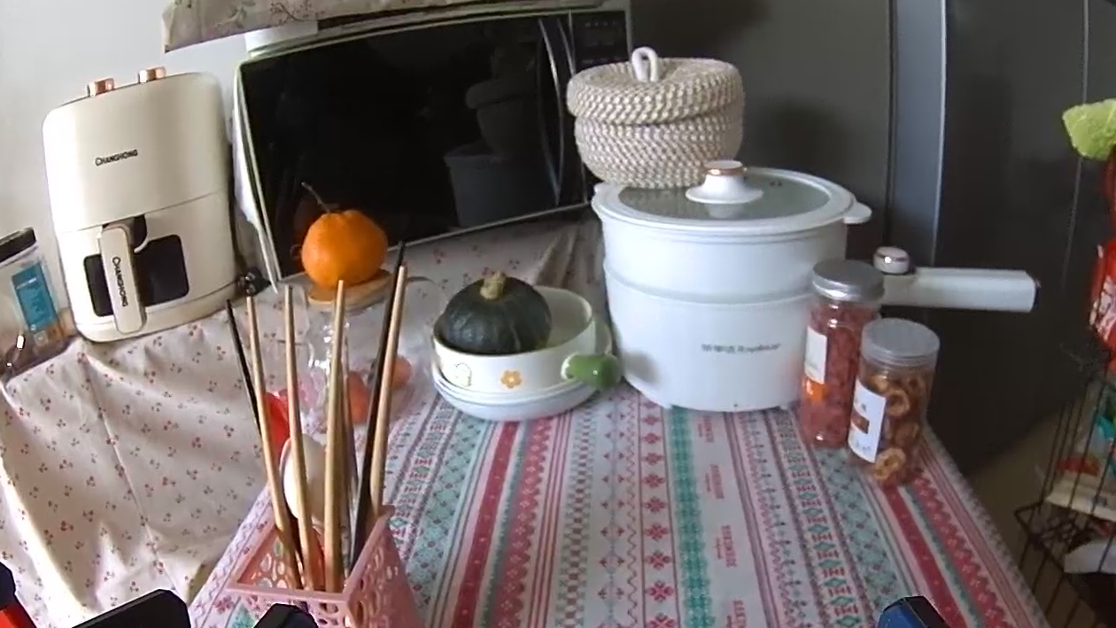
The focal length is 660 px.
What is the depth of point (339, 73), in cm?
58.0
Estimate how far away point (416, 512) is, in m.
0.497
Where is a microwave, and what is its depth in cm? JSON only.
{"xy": [425, 120], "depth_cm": 65.6}
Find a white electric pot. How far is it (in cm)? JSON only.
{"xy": [706, 267], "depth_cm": 50.3}
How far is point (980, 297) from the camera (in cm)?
56.3
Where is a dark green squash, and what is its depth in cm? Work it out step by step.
Pixel: (494, 316)
Edges: (442, 313), (550, 313)
Apparent size = 550 − 442 = 108 px
True size ≈ 10.1 cm
Distance = focal length × true size / apparent size = 660 × 10.1 / 108 = 61.7 cm
